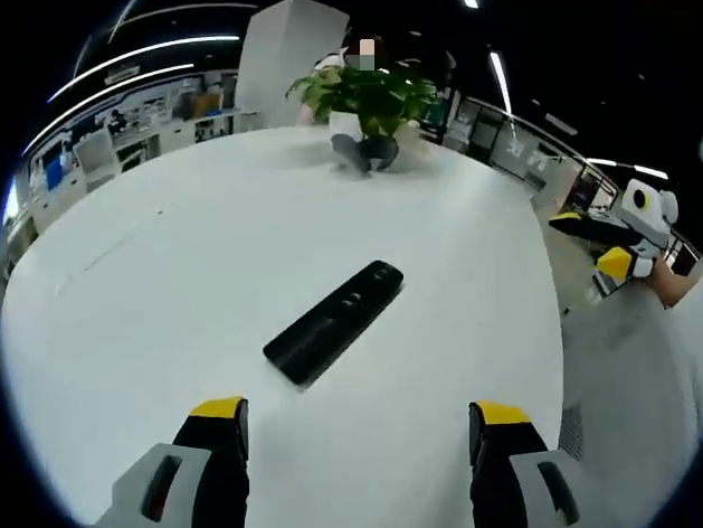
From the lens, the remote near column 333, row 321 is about 18 centimetres away.
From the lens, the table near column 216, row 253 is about 24 centimetres away.
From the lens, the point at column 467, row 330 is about 21 centimetres away.
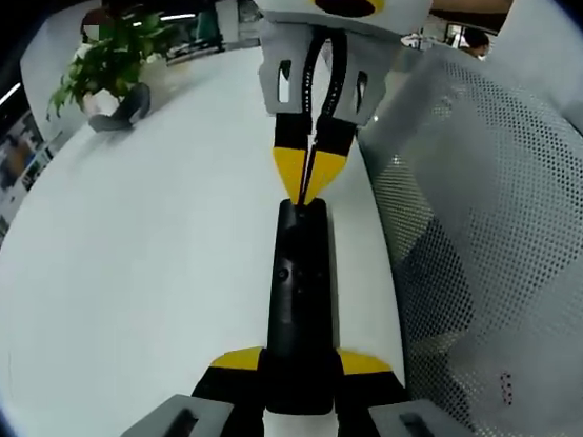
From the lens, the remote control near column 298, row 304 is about 11 centimetres away.
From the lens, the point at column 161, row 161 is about 26 centimetres away.
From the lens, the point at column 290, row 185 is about 14 centimetres away.
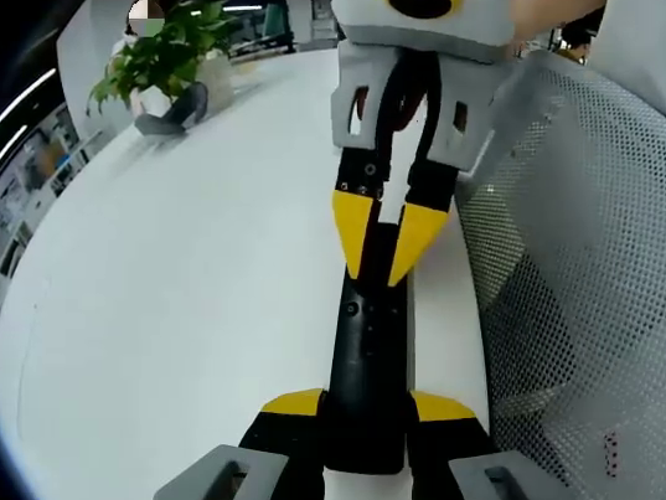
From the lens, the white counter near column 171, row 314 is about 17 centimetres away.
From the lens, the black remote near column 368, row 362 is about 11 centimetres away.
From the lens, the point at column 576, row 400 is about 7 centimetres away.
